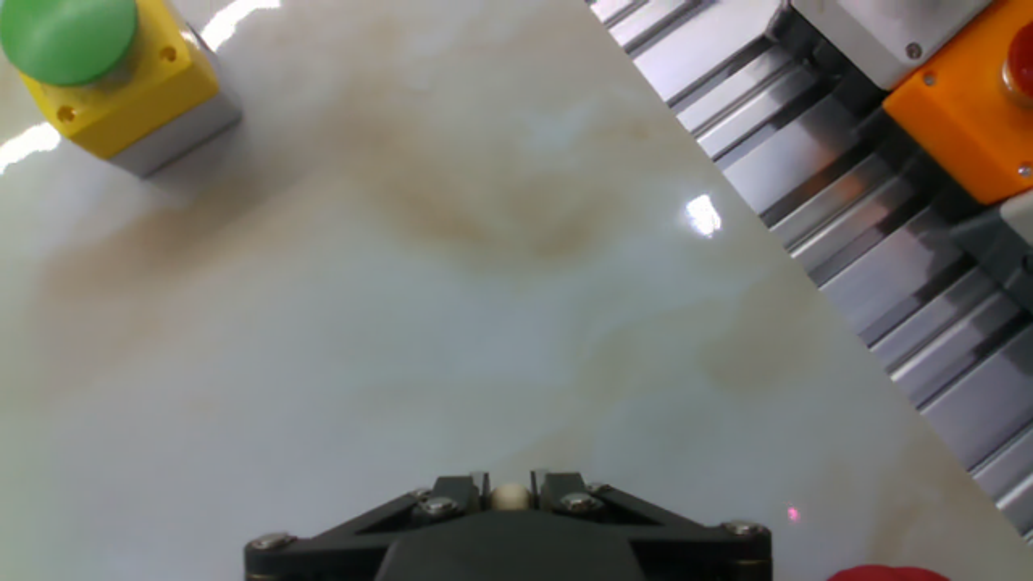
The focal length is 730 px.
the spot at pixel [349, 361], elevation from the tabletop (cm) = 0.0
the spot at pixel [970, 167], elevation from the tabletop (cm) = 4.4
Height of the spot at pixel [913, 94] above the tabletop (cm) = 5.3
